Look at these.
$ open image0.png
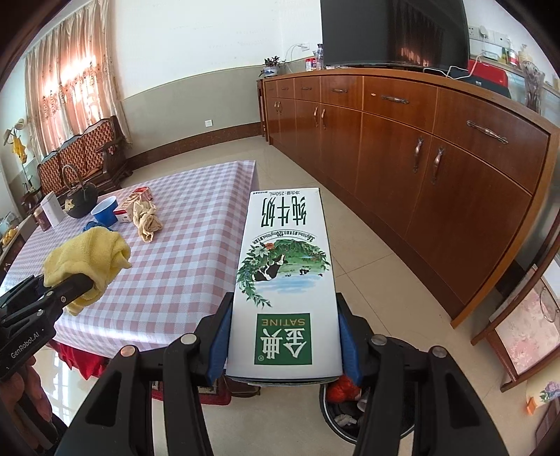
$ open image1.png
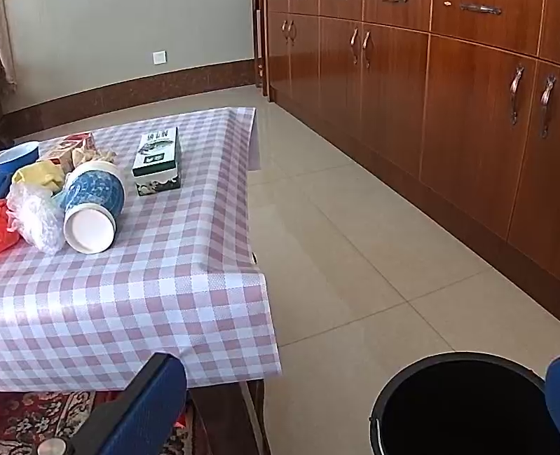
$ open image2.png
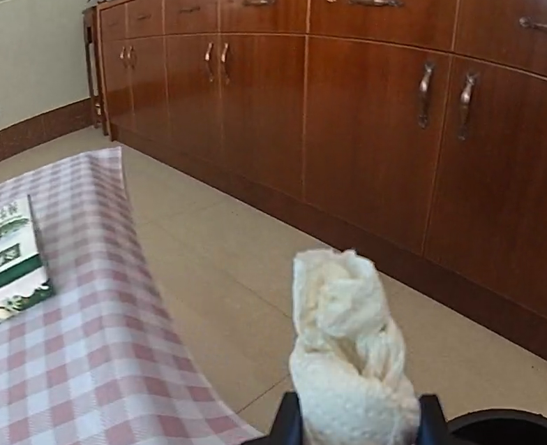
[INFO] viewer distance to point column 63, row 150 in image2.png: 2.2 meters
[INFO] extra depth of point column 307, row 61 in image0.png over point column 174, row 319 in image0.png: 1.2 meters
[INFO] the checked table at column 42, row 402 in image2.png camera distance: 0.2 meters
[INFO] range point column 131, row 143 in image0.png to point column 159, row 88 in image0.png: 0.8 meters
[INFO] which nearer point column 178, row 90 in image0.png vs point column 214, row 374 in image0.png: point column 214, row 374 in image0.png
